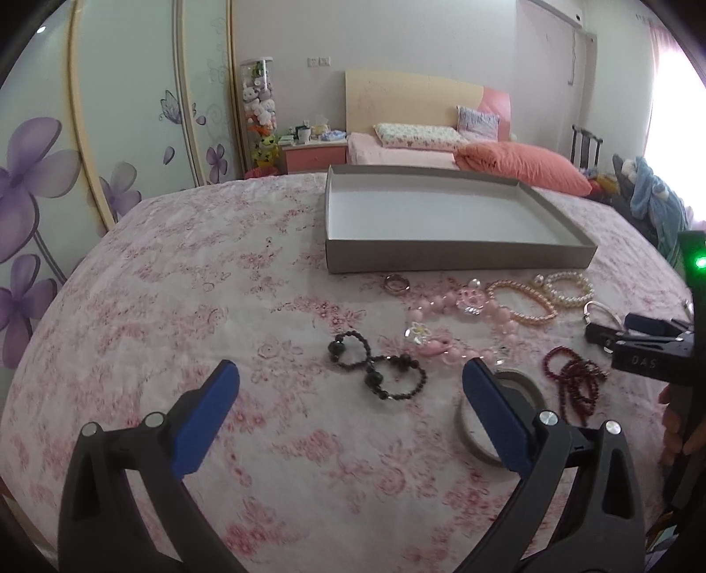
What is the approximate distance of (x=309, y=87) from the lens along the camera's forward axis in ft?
5.573

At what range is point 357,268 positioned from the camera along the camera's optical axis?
23.3 centimetres

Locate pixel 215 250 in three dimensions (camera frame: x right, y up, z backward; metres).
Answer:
(-0.150, 0.041, -0.270)

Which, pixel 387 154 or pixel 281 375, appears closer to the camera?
pixel 281 375

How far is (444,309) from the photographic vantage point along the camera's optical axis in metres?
0.208

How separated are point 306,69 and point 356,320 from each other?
2.253 metres

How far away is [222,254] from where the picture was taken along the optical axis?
0.264 m

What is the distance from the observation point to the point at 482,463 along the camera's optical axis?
118mm

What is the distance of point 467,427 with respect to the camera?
0.443ft

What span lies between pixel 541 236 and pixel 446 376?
0.895ft

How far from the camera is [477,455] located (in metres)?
0.121

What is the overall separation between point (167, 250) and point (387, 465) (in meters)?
0.321

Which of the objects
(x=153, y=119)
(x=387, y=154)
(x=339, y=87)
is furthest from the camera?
(x=339, y=87)

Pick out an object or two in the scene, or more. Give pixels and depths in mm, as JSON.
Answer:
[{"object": "black beads", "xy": [377, 370], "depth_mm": 169}]

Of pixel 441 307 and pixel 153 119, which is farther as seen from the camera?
pixel 153 119

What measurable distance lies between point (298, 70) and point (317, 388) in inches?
90.75

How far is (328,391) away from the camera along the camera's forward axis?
158 mm

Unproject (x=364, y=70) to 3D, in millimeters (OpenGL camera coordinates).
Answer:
(99, 1681, -1600)
